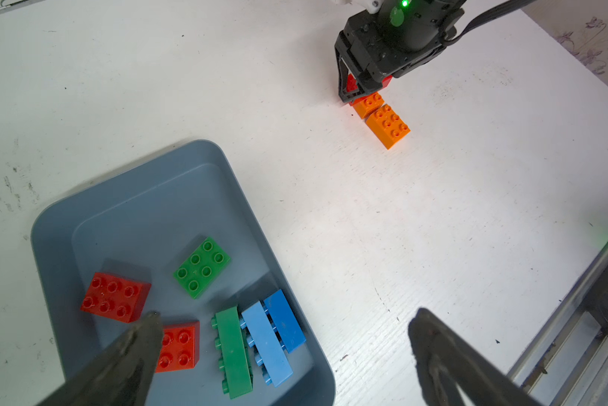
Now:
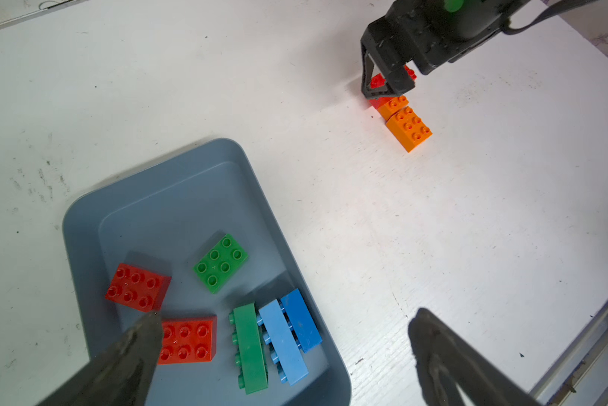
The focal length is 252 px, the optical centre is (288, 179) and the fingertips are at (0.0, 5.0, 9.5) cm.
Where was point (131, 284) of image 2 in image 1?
[108, 293]
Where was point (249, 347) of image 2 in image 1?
[232, 351]
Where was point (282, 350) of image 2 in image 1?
[266, 352]
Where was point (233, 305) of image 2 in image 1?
[216, 309]
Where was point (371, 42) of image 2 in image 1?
[343, 47]
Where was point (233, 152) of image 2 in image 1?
[212, 153]
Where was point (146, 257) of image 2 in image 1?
[123, 265]
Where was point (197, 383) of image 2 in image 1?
[180, 391]
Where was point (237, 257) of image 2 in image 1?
[218, 260]
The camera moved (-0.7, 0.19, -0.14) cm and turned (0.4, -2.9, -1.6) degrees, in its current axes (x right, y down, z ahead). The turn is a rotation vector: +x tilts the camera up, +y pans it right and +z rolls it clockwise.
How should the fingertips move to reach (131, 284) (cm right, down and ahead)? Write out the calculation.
In image 1: (108, 293)
Lens distortion: small
Corrected for the turn = (108, 293) rotated by (-0.4, 2.9, 1.6) degrees = (123, 286)
Disparity in x = 123 − 131 = -8 px, too small to triangulate
Depth ≈ 24.4 cm
Right of the camera ≈ -15.2 cm
Down from the camera ≈ 9.6 cm
Offset = (right, down, depth) − fingertips = (-15.2, 9.6, 24.4) − (0.0, 5.0, 9.5) = (-15.2, 4.6, 14.9) cm
If I closed now, would that point be between the fingertips? no
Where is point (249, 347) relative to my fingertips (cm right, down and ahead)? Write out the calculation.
In image 1: (232, 351)
Lens distortion: small
Corrected for the turn = (232, 351) rotated by (-0.4, 2.9, 1.6) degrees = (240, 350)
Disparity in x = 240 − 249 = -9 px, too small to triangulate
Depth ≈ 22.0 cm
Right of the camera ≈ -3.4 cm
Down from the camera ≈ 13.7 cm
Offset = (right, down, depth) − fingertips = (-3.4, 13.7, 22.0) − (0.0, 5.0, 9.5) = (-3.4, 8.7, 12.5) cm
If I closed now, would that point be between the fingertips? no
